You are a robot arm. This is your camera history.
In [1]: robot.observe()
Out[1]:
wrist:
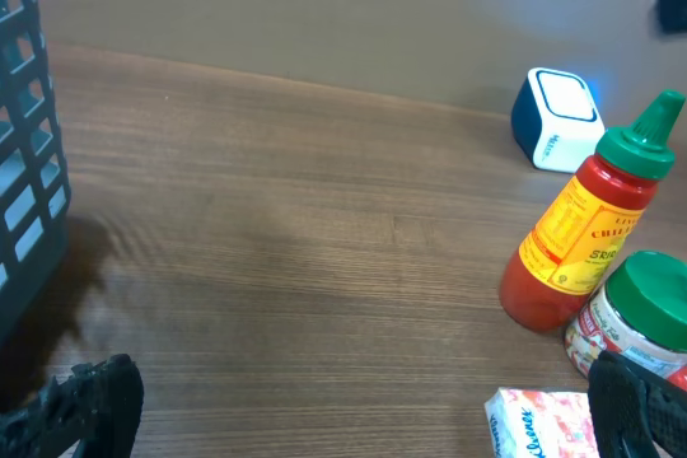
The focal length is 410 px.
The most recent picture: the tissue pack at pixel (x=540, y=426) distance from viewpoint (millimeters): 228
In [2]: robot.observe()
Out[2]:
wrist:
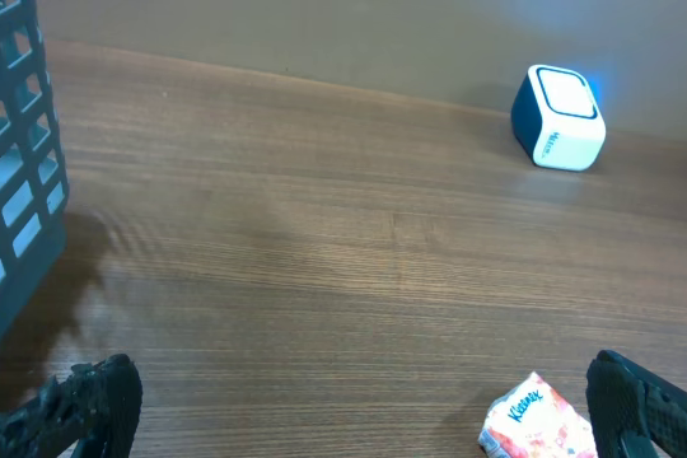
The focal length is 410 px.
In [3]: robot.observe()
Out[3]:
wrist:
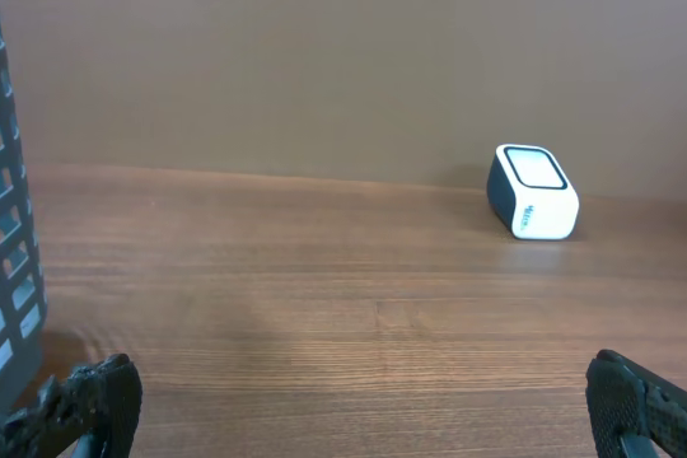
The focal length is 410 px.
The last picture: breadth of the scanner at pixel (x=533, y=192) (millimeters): 116
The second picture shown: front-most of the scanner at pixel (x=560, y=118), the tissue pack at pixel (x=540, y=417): tissue pack
